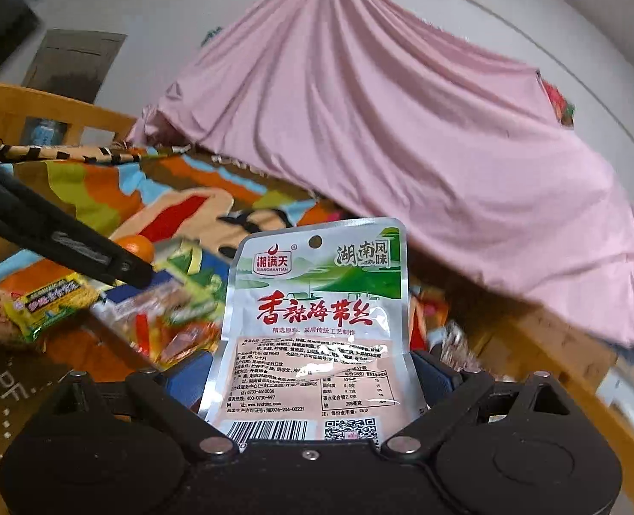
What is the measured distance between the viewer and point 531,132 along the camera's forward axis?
24.65 inches

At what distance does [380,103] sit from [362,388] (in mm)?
807

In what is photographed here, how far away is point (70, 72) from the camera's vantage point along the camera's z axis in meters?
1.127

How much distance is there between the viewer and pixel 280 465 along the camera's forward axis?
0.049 m

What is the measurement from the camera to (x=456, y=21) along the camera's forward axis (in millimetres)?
935

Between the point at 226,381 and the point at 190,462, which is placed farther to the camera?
the point at 226,381

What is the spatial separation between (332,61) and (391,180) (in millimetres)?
443

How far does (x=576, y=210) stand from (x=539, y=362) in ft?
1.281

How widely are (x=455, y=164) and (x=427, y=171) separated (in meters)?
0.073

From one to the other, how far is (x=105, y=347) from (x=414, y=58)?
37.91 inches

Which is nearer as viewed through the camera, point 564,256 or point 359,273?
point 359,273

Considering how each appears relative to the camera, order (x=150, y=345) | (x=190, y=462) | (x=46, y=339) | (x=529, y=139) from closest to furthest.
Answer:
(x=190, y=462), (x=46, y=339), (x=150, y=345), (x=529, y=139)

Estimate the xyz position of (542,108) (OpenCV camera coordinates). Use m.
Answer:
(0.836, -0.568, 0.875)

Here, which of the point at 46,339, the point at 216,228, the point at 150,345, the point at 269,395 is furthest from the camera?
the point at 216,228

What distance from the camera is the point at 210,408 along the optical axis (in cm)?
11.1

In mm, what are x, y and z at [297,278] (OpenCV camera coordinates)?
(-10, 10, 158)

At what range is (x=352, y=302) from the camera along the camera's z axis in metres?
0.149

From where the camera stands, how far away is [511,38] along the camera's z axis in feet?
2.981

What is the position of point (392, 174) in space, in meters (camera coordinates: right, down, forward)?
(0.181, -0.200, 0.735)

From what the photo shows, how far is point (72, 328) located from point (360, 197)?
634mm

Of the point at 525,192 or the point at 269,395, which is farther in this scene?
the point at 525,192

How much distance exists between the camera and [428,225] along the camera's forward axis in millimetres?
697

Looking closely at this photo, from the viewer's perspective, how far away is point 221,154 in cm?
81.9
